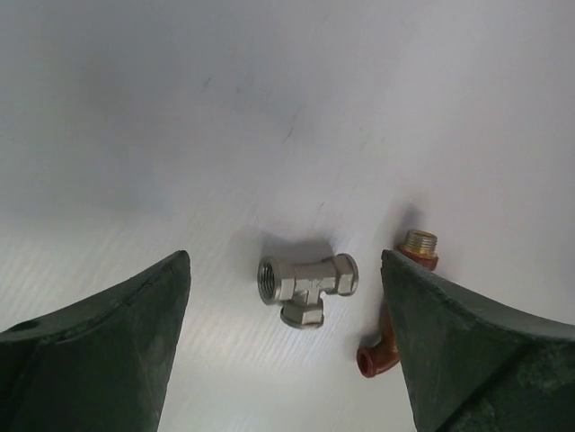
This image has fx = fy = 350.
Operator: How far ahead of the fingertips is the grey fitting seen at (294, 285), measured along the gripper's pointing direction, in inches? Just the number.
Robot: 0.3
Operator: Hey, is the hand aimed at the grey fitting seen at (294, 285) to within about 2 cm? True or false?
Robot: false
